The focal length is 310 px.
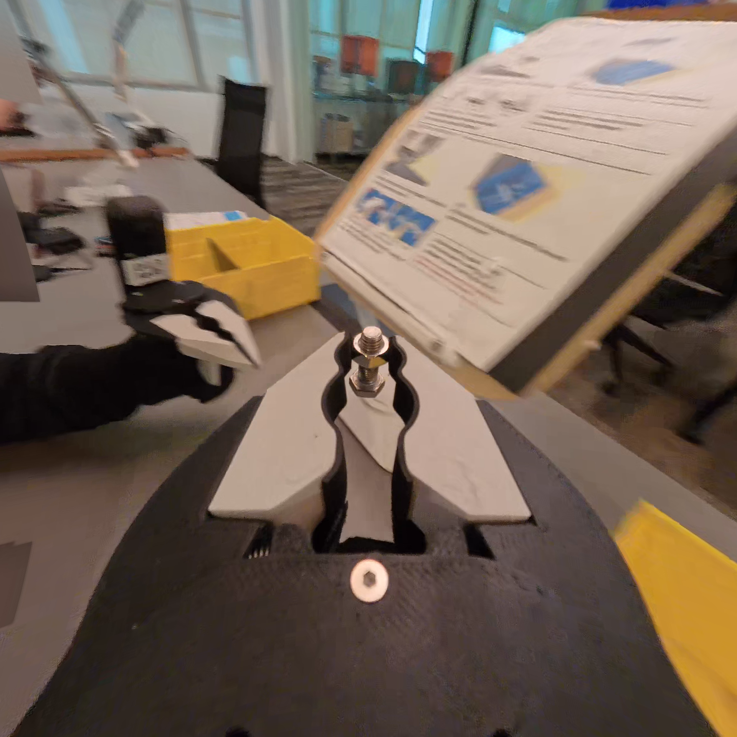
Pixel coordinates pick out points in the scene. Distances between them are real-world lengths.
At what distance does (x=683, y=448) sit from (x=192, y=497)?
1.87m

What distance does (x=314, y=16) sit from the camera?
399.9cm

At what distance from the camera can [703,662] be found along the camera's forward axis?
256mm

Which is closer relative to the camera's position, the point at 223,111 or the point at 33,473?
the point at 33,473

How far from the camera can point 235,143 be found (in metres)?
1.47

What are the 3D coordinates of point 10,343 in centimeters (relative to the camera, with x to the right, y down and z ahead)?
(-54.2, -3.7, 46.8)

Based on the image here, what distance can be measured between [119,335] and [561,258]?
2.016 feet

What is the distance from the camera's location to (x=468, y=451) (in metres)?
0.08

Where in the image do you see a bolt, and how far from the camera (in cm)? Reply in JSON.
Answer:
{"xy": [367, 372], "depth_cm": 14.4}

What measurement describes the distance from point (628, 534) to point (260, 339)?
1.674ft

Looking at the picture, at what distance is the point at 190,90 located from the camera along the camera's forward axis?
390.9 centimetres

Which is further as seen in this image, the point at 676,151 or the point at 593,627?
the point at 676,151

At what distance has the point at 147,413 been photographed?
396 mm

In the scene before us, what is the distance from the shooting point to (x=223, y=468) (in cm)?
7.2

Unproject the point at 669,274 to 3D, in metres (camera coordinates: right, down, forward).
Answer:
(1.335, -0.418, 1.372)

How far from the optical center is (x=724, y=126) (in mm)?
209

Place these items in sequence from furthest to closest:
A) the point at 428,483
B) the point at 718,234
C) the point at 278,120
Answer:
the point at 278,120 → the point at 718,234 → the point at 428,483

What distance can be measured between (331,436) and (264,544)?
1.11 inches
